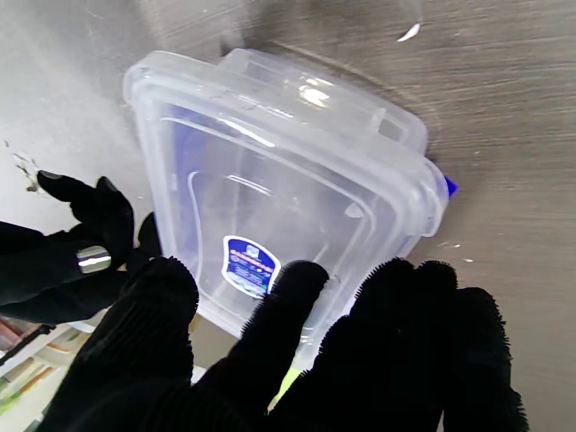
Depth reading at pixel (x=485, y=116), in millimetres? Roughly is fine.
157 mm
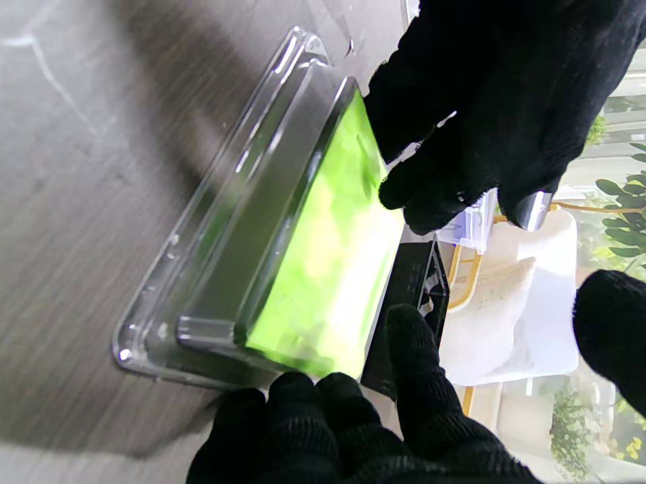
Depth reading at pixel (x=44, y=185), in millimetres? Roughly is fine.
92 mm
